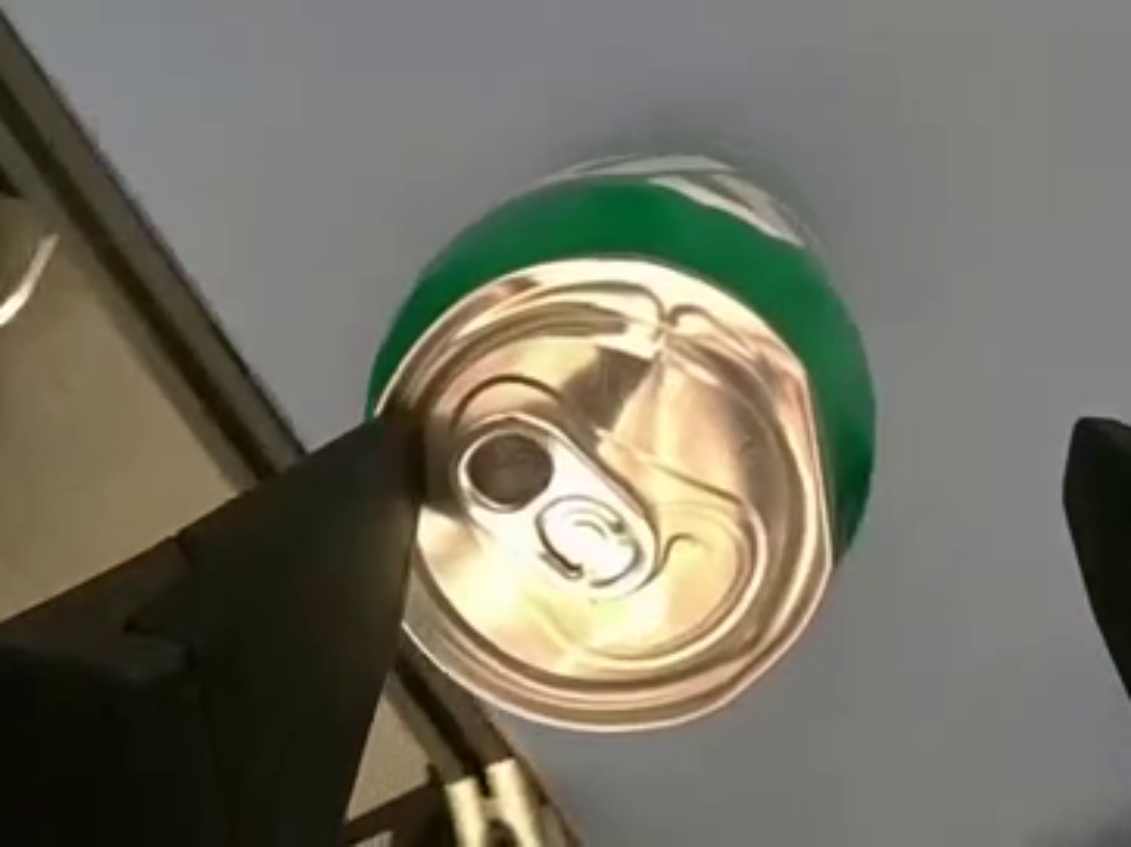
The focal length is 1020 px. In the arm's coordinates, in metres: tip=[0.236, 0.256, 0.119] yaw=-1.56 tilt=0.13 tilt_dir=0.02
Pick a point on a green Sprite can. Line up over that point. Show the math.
Green Sprite can: at (624, 365)
Where the gripper would land: (754, 464)
Gap right in the picture ≈ -0.014 m
Gap up in the picture ≈ 0.012 m
Picture right, in the arm's axes = (cos(yaw), sin(yaw)) = (cos(-1.56), sin(-1.56)) = (0.011, -1.000)
Picture up, in the arm's axes = (-sin(yaw), cos(yaw)) = (1.000, 0.011)
Move = gap right · picture right + gap up · picture up = -0.014 · (0.011, -1.000) + 0.012 · (1.000, 0.011) = (0.012, 0.014) m
New position = tip + move = (0.236, 0.256) + (0.012, 0.014) = (0.248, 0.270) m
Length of the move = √(0.012² + 0.014²) = 0.018 m
Lined up already (within 0.02 m)? 0.018 < 0.02, so yes
